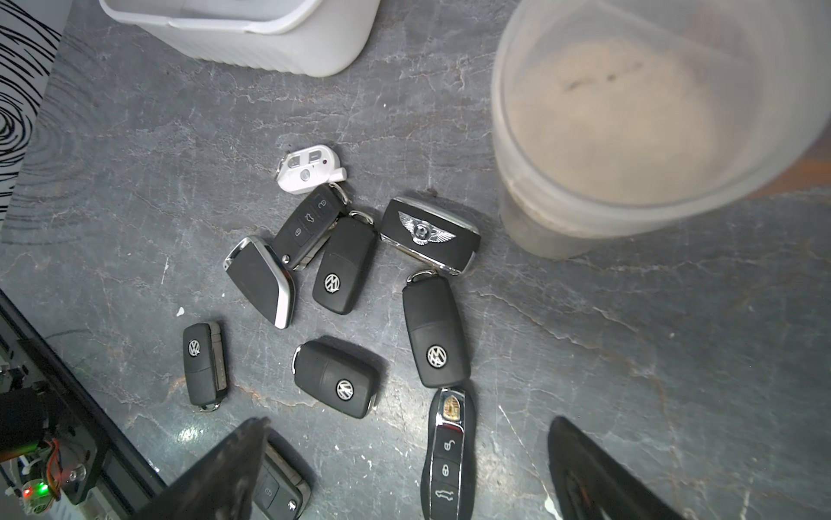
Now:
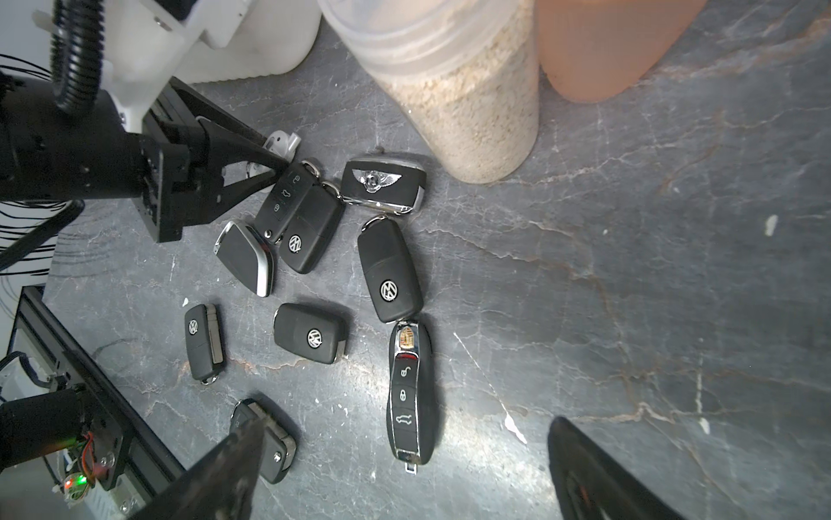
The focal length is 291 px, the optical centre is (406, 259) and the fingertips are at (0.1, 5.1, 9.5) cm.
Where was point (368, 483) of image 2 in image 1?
out of view
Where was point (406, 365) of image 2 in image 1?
[450, 438]
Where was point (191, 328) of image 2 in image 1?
[192, 349]
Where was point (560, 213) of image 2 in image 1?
[627, 306]
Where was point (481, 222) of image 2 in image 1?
[540, 297]
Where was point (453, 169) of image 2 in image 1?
[518, 236]
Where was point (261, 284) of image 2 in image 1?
[280, 315]
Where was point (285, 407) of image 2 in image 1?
[299, 448]
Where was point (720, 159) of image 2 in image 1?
[800, 287]
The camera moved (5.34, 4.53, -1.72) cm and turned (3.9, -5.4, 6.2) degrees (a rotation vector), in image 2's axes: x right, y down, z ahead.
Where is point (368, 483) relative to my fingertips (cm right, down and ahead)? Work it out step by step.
Same point in image 1: out of view, so can't triangulate
Depth by eye ≈ 20.2 cm
Right of the camera ≈ -2.7 cm
Down from the camera ≈ 14.5 cm
Offset = (right, down, depth) − fingertips = (-2.7, 14.5, 20.2) − (0.1, 5.1, 9.5) = (-2.8, 9.4, 10.7) cm
Between the fingers? no
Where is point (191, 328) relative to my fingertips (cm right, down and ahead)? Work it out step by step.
Same point in image 1: (192, 349)
Lens distortion: small
Without the rotation = (192, 349) rotated by (-3.9, 5.4, -6.2) degrees = (238, 386)
Shift in y = 386 − 328 = 58 px
Pixels from centre = 386 − 259 = 127 px
Depth = (focal length × move down − pixels from centre × move ahead) / shift = (291 × 4.53 − 127 × (-1.72)) / 58 = (1318.23 − (-218.44)) / 58 = 1536.67 / 58 = 26.5 cm
Right of the camera ≈ -19.6 cm
Down from the camera ≈ 5.9 cm
Offset = (right, down, depth) − fingertips = (-19.6, 5.9, 26.5) − (0.1, 5.1, 9.5) = (-19.7, 0.8, 17.0) cm
Between the fingers? no
